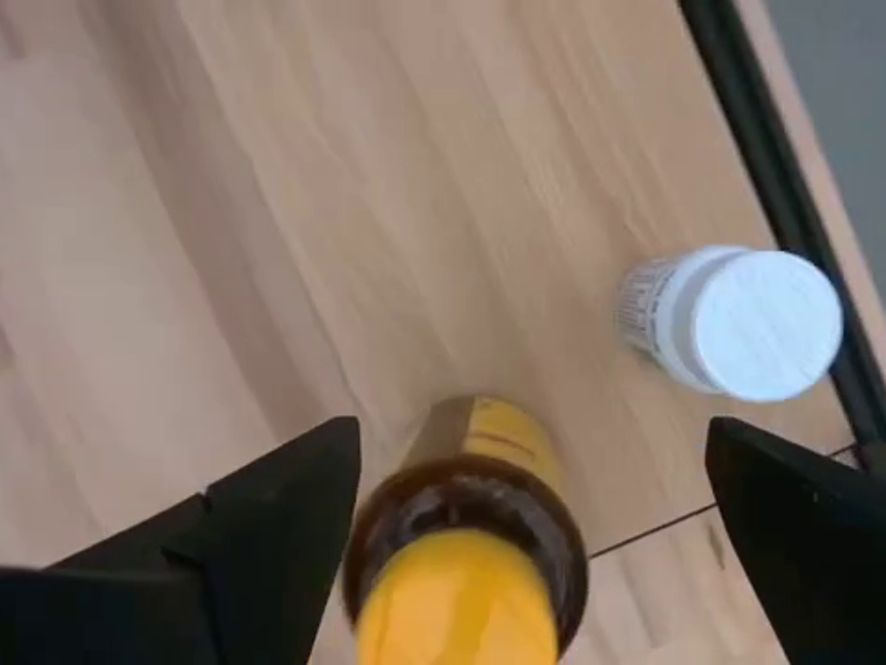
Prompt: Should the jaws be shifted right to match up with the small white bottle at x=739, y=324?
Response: yes

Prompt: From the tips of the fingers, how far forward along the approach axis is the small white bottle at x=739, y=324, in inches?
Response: 2.4 in

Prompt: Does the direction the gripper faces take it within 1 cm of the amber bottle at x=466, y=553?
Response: no

